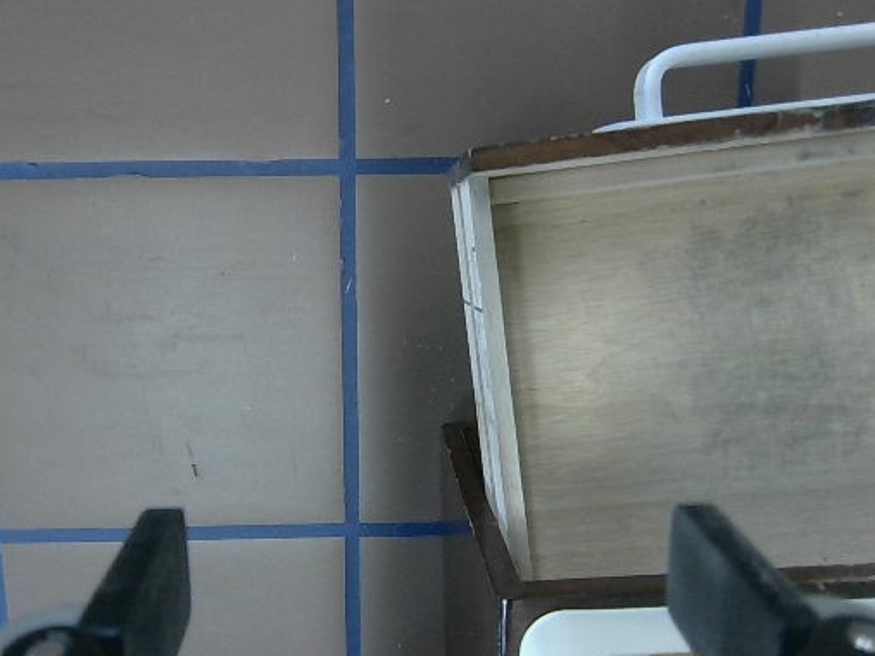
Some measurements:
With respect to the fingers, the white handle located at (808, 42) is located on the right.
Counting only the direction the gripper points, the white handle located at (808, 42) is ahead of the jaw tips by 21 cm.
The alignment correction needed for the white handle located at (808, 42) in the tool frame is 17 cm to the right and 11 cm up.
